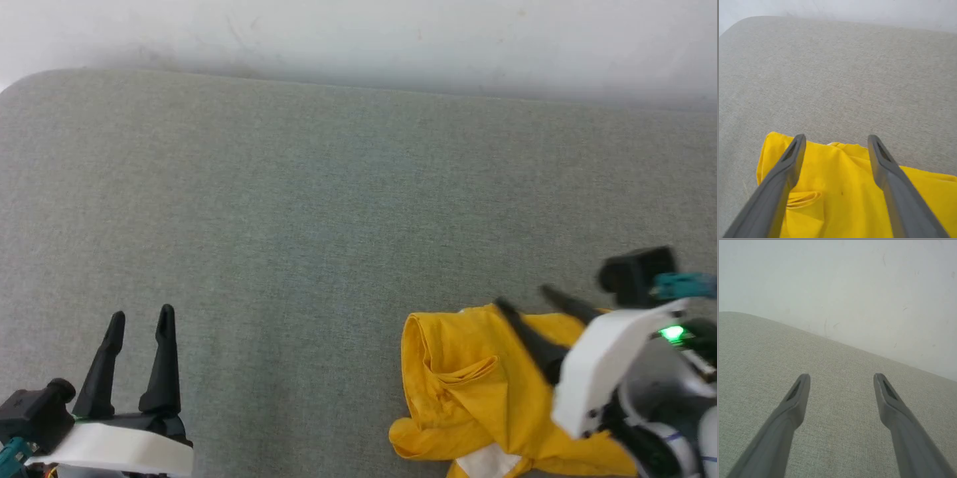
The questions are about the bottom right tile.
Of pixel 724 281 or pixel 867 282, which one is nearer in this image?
pixel 867 282

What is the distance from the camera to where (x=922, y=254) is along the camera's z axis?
1.446 feet

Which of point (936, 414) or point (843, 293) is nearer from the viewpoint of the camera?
point (936, 414)

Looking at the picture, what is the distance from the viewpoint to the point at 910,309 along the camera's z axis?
1.711ft

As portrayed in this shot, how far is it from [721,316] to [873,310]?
44.1 centimetres

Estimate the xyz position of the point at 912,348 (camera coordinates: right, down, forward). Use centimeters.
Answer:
(27.8, -4.0, 58.7)

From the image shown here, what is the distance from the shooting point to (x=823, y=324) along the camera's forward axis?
61.8 cm

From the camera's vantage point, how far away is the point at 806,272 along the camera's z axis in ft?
1.758

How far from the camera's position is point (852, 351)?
43.0 cm

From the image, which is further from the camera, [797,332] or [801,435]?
[797,332]

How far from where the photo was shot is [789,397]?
0.088 meters

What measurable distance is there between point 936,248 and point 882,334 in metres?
0.286

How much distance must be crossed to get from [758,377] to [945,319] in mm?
567

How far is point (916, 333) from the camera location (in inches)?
21.96

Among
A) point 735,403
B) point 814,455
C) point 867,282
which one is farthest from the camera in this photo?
point 867,282

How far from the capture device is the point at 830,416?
0.229 meters

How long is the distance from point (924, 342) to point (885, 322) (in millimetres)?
161

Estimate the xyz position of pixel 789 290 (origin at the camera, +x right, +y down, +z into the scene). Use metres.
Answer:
(-0.166, -0.236, 0.579)

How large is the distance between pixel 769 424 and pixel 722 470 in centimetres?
14.7

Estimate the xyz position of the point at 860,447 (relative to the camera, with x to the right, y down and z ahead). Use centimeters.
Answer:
(2.9, 11.4, 20.0)

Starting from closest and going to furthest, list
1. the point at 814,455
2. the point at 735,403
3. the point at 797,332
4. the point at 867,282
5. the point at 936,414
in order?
1. the point at 814,455
2. the point at 735,403
3. the point at 936,414
4. the point at 797,332
5. the point at 867,282

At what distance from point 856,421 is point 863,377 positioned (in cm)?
11.4

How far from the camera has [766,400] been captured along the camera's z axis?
0.229m
